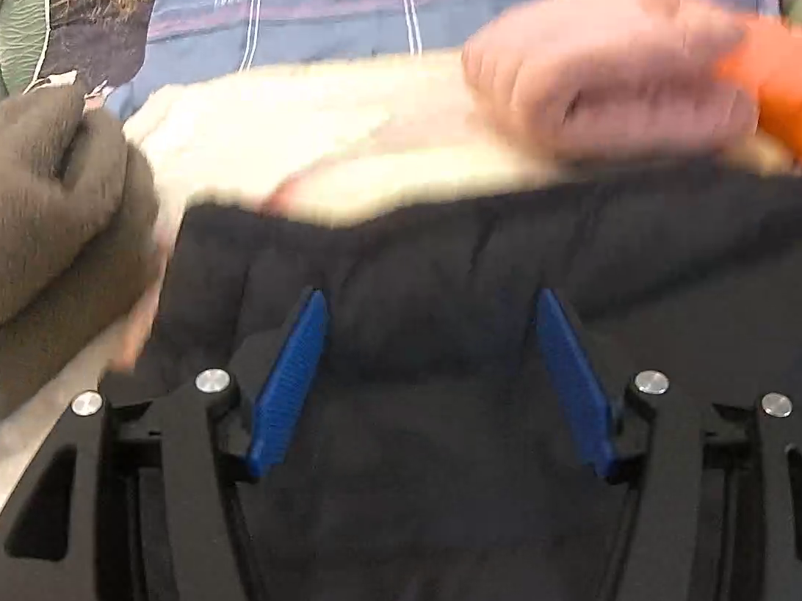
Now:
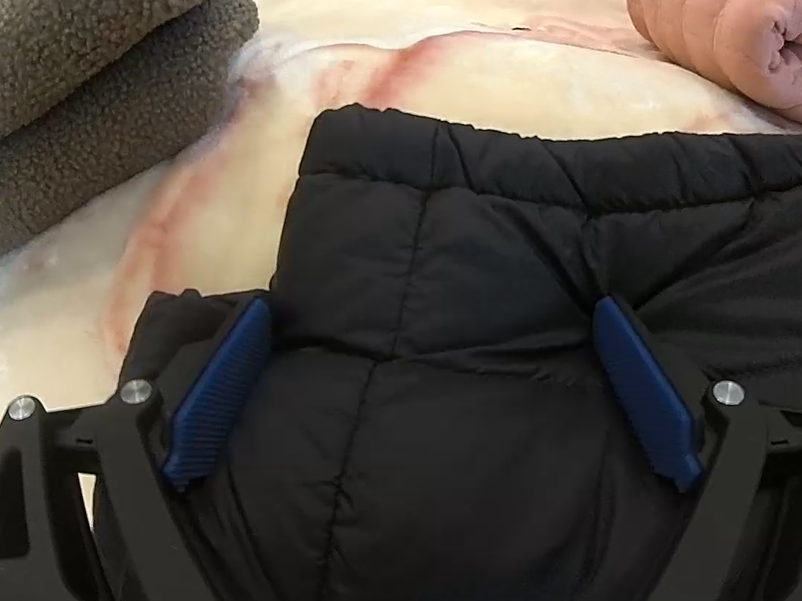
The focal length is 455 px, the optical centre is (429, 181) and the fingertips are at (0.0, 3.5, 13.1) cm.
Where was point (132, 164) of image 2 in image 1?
[99, 322]
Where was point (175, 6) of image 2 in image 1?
[100, 222]
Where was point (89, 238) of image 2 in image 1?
[82, 380]
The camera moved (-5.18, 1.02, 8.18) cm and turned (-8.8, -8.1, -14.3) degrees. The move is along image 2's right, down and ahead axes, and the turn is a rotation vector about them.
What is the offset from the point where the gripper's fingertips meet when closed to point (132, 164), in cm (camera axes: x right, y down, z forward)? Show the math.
Same point in image 1: (99, 322)
Lens distortion: too large to triangulate
Depth by eye ≈ 17.3 cm
Right of the camera ≈ -13.4 cm
Down from the camera ≈ -0.8 cm
Offset = (right, down, depth) − fingertips = (-13.4, -0.8, 17.3) − (0.0, 3.5, 13.1) = (-13.4, -4.3, 4.2) cm
If I closed now, would that point be between the fingertips? no
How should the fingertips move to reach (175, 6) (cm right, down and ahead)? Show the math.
Same point in image 1: (100, 222)
Lens distortion: too large to triangulate
Depth by eye ≈ 15.0 cm
Right of the camera ≈ -10.1 cm
Down from the camera ≈ -7.0 cm
Offset = (right, down, depth) − fingertips = (-10.1, -7.0, 15.0) − (0.0, 3.5, 13.1) = (-10.1, -10.5, 1.9) cm
If I closed now, would that point be between the fingertips? no
